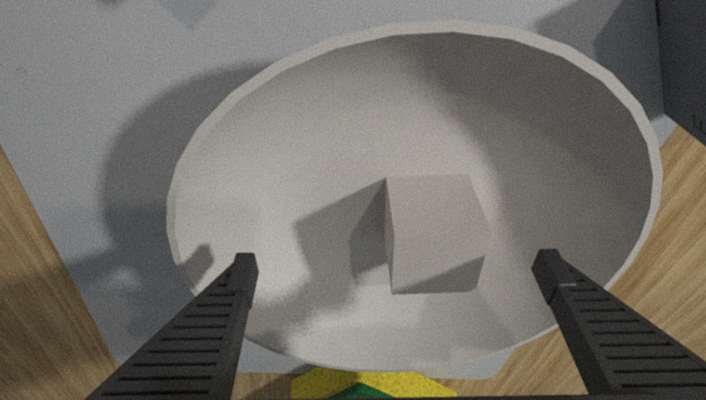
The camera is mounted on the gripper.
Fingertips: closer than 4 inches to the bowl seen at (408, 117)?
yes
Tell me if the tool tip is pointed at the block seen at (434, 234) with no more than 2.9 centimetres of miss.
yes
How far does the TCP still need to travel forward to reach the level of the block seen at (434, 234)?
around 6 millimetres
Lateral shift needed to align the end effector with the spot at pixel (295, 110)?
left by 36 millimetres
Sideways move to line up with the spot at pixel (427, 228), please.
right by 12 millimetres
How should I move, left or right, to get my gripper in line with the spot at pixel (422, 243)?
right
